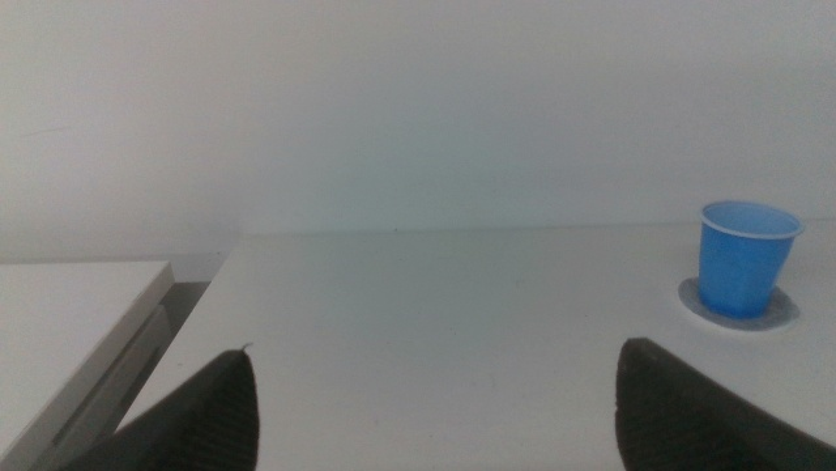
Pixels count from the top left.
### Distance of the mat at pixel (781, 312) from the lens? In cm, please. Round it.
~47 centimetres

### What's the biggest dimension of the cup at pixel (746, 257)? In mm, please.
~96 millimetres

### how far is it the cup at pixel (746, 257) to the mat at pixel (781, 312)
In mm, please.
~70 millimetres

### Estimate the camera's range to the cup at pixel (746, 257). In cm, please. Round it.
~44 centimetres

